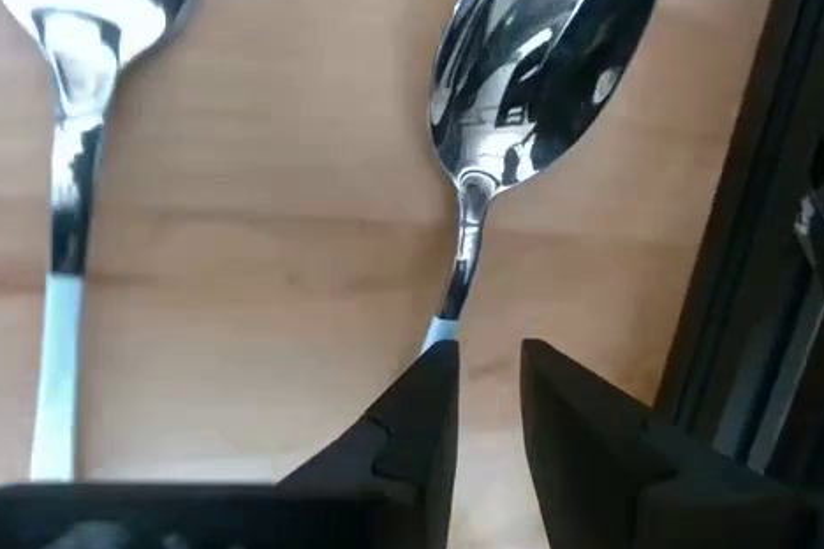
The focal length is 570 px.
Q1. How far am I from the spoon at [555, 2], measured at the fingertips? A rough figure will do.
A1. I'd put it at 6 centimeters.

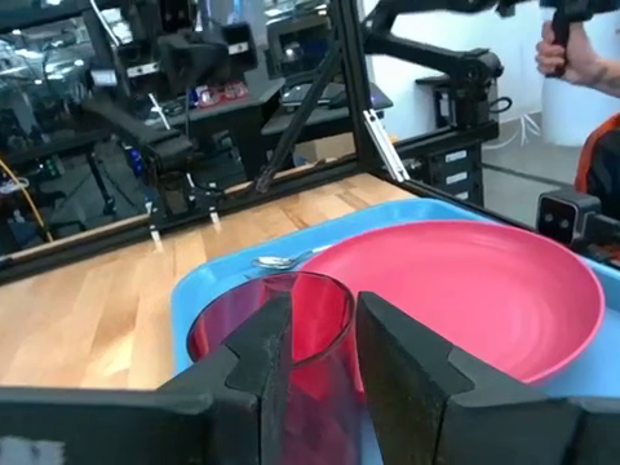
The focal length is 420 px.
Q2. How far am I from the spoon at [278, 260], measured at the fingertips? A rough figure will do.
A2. I'd put it at 42 centimeters.

